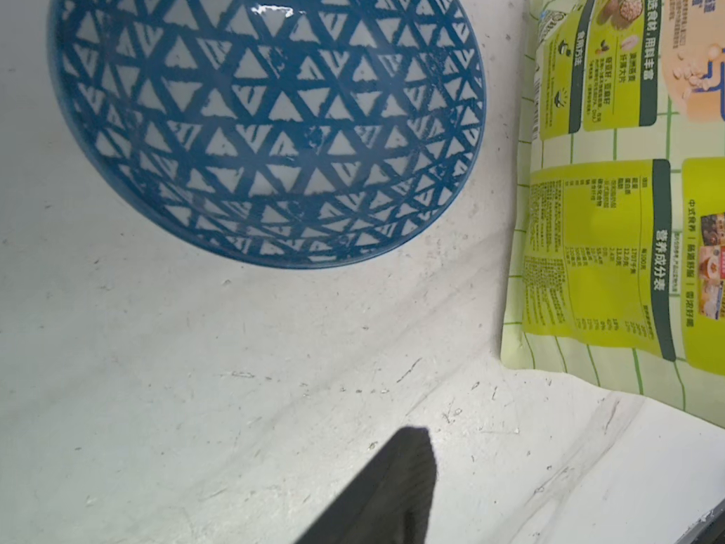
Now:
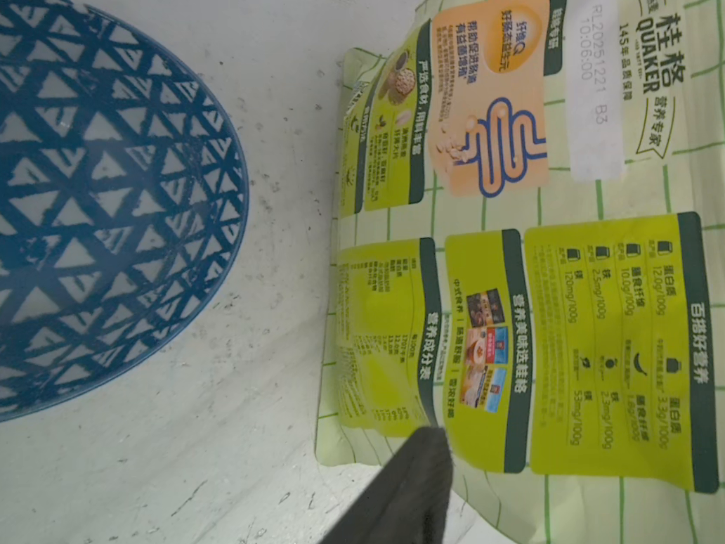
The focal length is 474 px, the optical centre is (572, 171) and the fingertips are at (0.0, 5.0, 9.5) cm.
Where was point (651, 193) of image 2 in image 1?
out of view
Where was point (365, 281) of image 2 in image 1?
[587, 197]
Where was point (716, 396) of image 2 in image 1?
out of view
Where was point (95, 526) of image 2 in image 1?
[347, 378]
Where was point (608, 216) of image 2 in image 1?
out of view
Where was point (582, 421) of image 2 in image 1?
out of view
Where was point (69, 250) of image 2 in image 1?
[337, 140]
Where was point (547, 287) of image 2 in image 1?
out of view
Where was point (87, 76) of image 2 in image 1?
out of view
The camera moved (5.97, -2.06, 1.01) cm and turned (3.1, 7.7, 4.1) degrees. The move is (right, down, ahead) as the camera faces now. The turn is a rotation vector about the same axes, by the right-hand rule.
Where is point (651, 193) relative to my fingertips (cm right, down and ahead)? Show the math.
Match in image 1: out of view, so can't triangulate
Estimated depth ≈ 14.0 cm
Right of the camera = (x − centre x) × depth / focal length = (651 − 572) × 14.0 / 474 = 2.3 cm
Down from the camera = (y − centre y) × depth / focal length = (193 − 171) × 14.0 / 474 = 0.6 cm
From the fingertips = (right, down, depth) − fingertips = (2.3, 0.6, 14.0) − (0.0, 5.0, 9.5) = (2.3, -4.4, 4.5) cm
Between the fingers? no
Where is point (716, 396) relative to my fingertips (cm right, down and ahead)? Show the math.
Match in image 1: out of view, so can't triangulate
Estimated depth ≈ 12.3 cm
Right of the camera ≈ 3.7 cm
Down from the camera ≈ 5.5 cm
From the fingertips = (right, down, depth) − fingertips = (3.7, 5.5, 12.3) − (0.0, 5.0, 9.5) = (3.7, 0.5, 2.8) cm
Between the fingers? no
